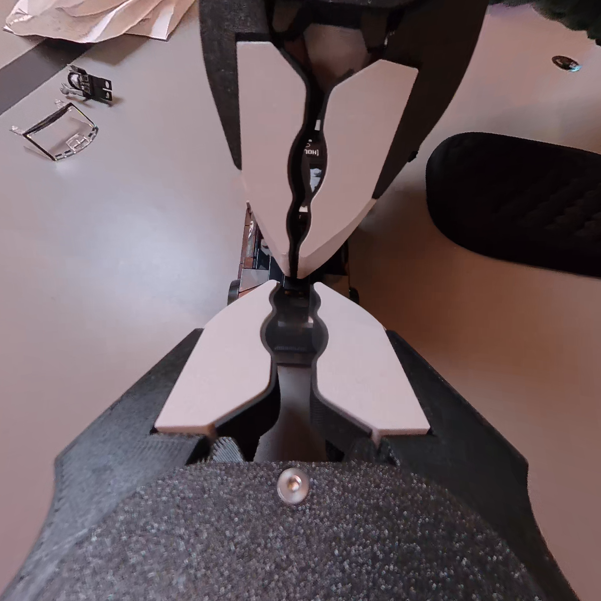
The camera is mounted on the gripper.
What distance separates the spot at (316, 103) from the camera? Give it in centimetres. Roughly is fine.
about 11 centimetres

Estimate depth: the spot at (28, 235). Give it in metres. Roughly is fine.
about 0.18 metres

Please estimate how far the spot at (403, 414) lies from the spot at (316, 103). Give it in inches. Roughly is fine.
about 5 inches

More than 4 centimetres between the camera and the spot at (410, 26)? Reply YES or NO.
YES

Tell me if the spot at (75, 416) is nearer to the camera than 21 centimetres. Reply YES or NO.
YES

